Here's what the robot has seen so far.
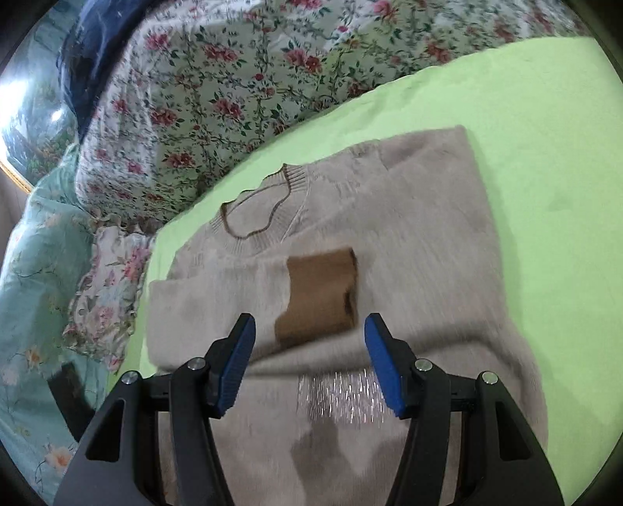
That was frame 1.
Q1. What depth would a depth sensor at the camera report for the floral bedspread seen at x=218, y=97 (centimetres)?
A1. 29.1 centimetres

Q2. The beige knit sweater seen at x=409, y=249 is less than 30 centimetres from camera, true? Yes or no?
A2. Yes

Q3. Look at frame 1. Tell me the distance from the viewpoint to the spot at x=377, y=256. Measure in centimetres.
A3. 18.2 centimetres

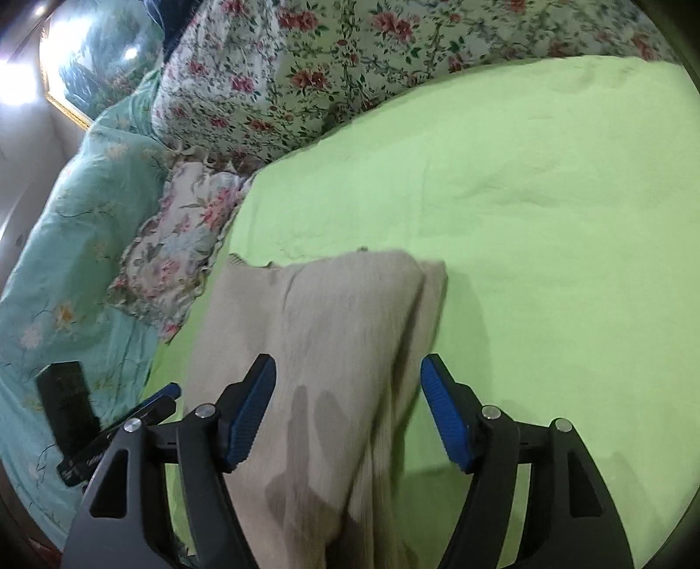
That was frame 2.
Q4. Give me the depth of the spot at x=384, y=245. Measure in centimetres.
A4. 22.2 centimetres

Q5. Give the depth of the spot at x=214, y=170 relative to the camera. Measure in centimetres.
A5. 50.9 centimetres

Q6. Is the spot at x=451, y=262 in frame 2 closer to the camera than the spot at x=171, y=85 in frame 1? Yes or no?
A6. Yes

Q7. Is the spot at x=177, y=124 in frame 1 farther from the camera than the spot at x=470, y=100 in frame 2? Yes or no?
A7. Yes

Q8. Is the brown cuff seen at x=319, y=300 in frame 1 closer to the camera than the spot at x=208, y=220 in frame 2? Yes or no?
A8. Yes

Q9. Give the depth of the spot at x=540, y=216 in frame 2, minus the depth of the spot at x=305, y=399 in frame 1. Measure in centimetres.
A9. -2.3 centimetres

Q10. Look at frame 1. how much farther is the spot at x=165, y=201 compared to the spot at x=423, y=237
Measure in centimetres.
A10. 30.4 centimetres

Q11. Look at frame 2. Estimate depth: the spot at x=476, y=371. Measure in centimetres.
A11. 13.7 centimetres

